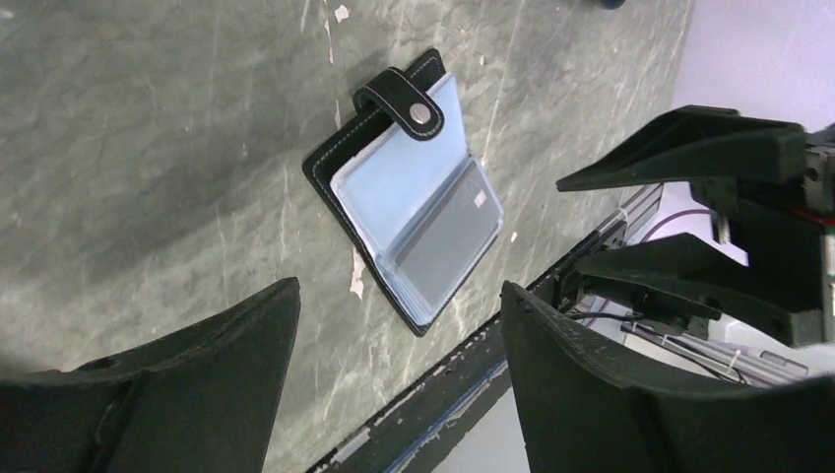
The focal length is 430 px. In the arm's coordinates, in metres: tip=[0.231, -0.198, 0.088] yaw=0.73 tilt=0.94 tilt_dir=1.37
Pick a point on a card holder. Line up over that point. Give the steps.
Card holder: pixel (395, 174)
Going straight down, the gripper lands at: (278, 232)
Offset right in the image ≈ 0.064 m
Offset up in the image ≈ 0.019 m
Image right, in the arm's axes = (cos(yaw), sin(yaw)) = (cos(0.73), sin(0.73)) = (0.745, 0.667)
Image up, in the arm's axes = (-sin(yaw), cos(yaw)) = (-0.667, 0.745)
Move = offset right × image right + offset up × image up = 0.064 × (0.745, 0.667) + 0.019 × (-0.667, 0.745) = (0.035, 0.057) m
New position = tip + move = (0.231, -0.198) + (0.035, 0.057) = (0.266, -0.141) m
Length of the move = √(0.035² + 0.057²) = 0.067 m
Lined up to begin with (within 0.02 m)? 0.067 ≥ 0.02, so no
